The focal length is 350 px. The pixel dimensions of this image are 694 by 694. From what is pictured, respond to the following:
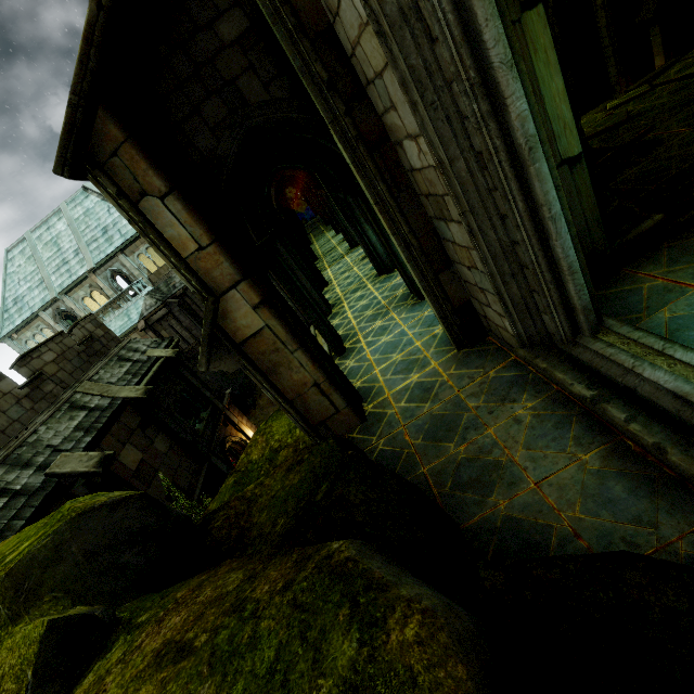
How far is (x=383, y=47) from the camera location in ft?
10.6

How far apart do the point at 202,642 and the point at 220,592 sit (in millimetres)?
543

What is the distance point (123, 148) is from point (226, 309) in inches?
86.4

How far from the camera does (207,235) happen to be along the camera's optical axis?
14.9 ft

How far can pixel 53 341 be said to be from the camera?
14.2m

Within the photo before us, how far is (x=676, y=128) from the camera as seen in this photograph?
8375mm

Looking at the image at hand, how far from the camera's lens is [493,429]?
453 centimetres

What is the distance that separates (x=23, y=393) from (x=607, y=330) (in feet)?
53.5

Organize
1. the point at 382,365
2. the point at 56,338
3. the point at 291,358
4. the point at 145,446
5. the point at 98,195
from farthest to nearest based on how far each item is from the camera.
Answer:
the point at 98,195, the point at 56,338, the point at 145,446, the point at 382,365, the point at 291,358

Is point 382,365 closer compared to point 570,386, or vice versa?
point 570,386

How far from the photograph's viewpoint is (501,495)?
3.85 meters

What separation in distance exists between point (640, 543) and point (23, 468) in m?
13.9

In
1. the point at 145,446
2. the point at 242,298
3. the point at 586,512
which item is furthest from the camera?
the point at 145,446

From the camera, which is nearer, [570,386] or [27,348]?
[570,386]

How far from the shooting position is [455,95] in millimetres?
3270

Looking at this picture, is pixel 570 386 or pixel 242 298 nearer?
pixel 570 386

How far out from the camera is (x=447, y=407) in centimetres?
533

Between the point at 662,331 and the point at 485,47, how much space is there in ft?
10.6

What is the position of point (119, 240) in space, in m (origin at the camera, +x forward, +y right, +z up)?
(29.66, -19.42, 9.13)

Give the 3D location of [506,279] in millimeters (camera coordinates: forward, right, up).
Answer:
(4332, 1997, 846)

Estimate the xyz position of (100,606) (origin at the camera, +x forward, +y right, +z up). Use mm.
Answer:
(3229, -2295, -2416)

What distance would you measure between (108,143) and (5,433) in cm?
1147

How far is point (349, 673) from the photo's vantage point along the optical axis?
5.15ft
